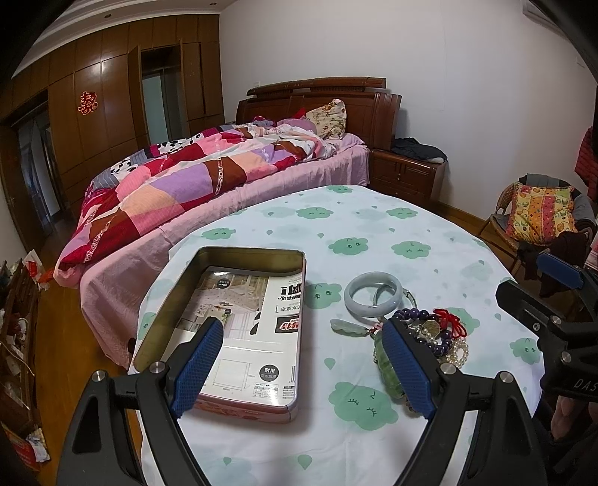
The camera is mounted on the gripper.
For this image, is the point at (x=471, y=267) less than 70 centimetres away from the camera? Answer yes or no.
yes
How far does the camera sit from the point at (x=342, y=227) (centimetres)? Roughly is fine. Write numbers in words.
forty-one centimetres
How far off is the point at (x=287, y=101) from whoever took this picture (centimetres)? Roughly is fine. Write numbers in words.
one hundred ninety-five centimetres
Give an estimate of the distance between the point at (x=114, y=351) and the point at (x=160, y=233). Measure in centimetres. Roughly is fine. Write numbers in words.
fifty-three centimetres
